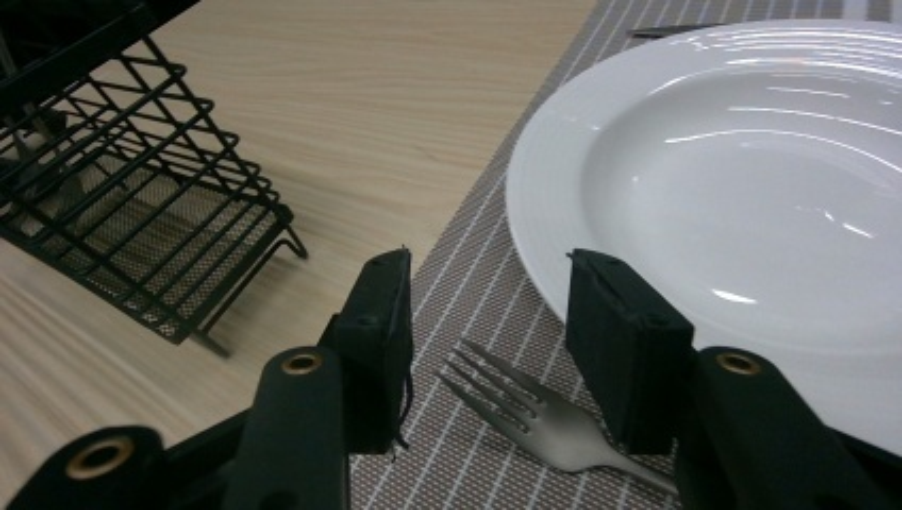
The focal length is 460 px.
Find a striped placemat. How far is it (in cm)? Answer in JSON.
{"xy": [462, 470], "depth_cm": 16.4}
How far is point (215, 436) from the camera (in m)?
0.062
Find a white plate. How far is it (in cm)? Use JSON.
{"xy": [705, 164], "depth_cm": 22.0}
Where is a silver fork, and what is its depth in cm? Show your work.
Position in the image: (552, 430)
Edge pixels: (541, 460), (574, 406)
Size in the image = √((574 - 541)² + (460 - 406)²) = 63 px
True size ≈ 2.2 cm
Depth = focal length · true size / size in the image = 460 · 2.2 / 63 = 16.1 cm
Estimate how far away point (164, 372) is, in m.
0.222
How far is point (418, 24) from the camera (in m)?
0.396
